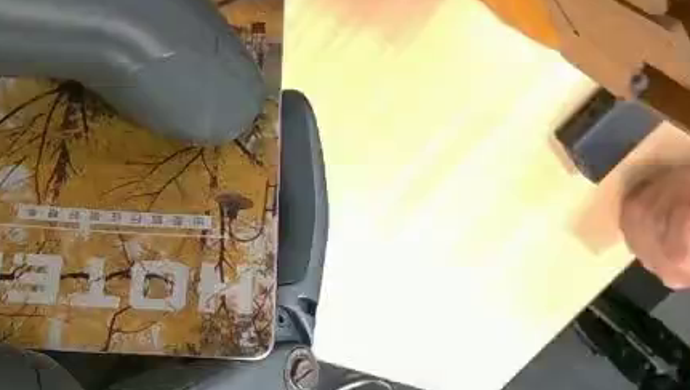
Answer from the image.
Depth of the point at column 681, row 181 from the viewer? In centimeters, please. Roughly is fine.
44
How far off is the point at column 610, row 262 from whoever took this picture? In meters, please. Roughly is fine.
0.53
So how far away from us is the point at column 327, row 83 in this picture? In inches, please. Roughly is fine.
12
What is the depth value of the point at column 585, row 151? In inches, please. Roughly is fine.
15
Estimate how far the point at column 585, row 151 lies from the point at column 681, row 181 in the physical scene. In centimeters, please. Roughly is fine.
9
